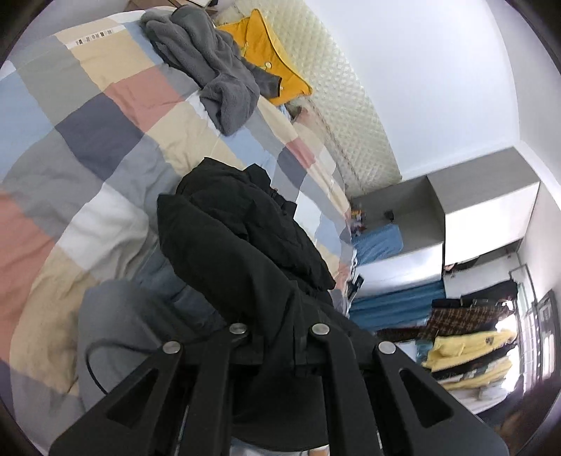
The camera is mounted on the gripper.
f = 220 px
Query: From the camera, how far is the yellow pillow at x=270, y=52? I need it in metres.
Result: 0.878
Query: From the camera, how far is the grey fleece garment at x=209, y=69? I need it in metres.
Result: 0.558
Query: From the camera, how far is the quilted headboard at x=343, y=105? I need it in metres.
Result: 1.184
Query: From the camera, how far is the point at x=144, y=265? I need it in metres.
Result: 0.329
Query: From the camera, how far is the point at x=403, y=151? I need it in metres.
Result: 1.414
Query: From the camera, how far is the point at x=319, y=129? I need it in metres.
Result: 1.285
